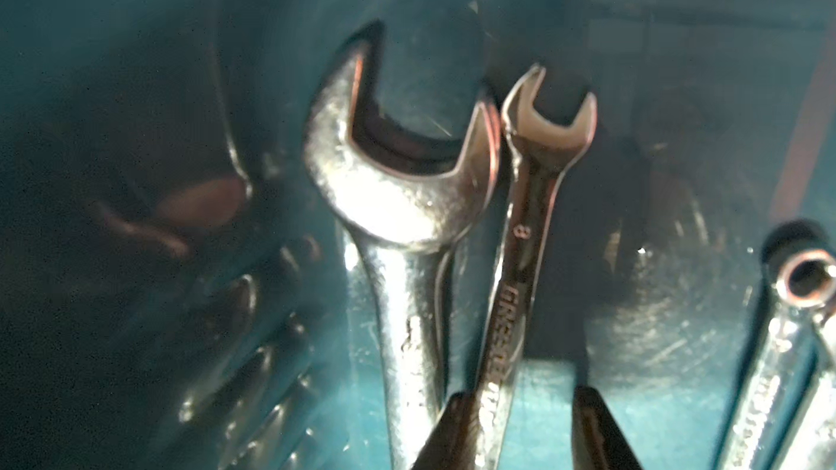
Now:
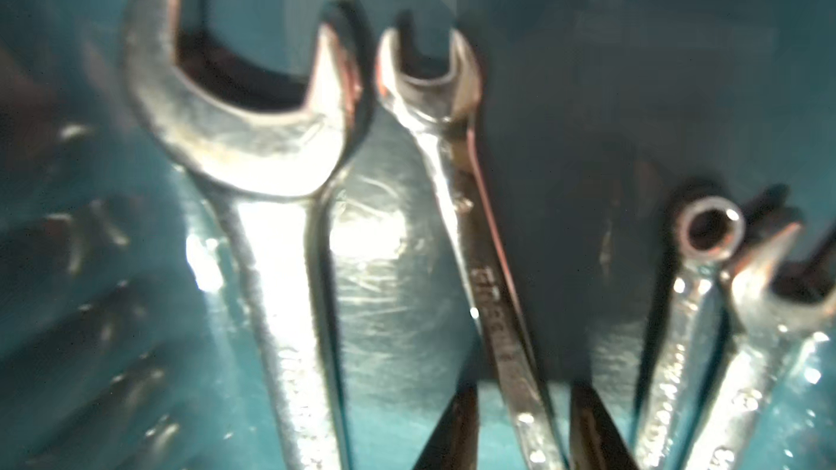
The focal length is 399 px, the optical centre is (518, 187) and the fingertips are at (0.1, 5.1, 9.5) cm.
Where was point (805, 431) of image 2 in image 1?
out of view
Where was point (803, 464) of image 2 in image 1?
out of view
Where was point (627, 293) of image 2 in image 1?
[723, 328]
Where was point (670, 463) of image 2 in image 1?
out of view
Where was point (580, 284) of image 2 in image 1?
[679, 318]
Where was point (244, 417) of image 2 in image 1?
[361, 432]
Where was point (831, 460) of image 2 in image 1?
out of view
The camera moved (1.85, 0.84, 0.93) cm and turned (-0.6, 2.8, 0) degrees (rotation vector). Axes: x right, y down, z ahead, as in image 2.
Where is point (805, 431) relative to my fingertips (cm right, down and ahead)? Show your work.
Same point in image 1: out of view, so can't triangulate
Depth ≈ 9.0 cm
Right of the camera ≈ 6.5 cm
Down from the camera ≈ 5.2 cm
Offset = (right, down, depth) − fingertips = (6.5, 5.2, 9.0) − (0.1, 5.1, 9.5) = (6.4, 0.1, -0.5) cm
Between the fingers? no
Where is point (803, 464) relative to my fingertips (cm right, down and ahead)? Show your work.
Same point in image 1: out of view, so can't triangulate
Depth ≈ 9.1 cm
Right of the camera ≈ 6.5 cm
Down from the camera ≈ 5.9 cm
Offset = (right, down, depth) − fingertips = (6.5, 5.9, 9.1) − (0.1, 5.1, 9.5) = (6.4, 0.8, -0.4) cm
Between the fingers? no
